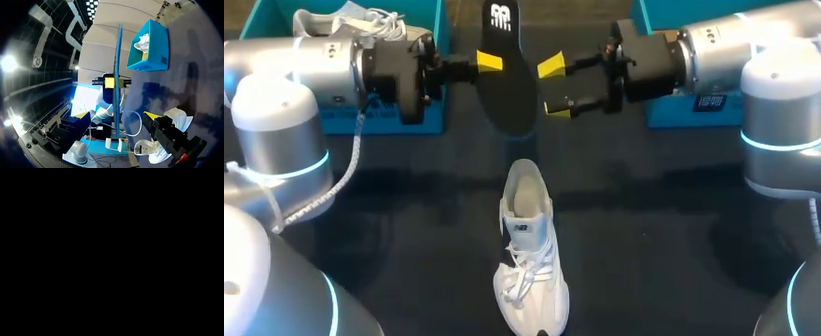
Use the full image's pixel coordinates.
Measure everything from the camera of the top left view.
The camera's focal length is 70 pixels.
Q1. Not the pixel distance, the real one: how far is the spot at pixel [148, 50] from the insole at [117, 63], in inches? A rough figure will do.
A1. 10 in

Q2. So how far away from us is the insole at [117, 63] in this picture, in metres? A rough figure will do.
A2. 0.13 m

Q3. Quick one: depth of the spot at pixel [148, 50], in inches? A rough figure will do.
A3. 11 in

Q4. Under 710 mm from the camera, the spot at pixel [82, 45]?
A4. No

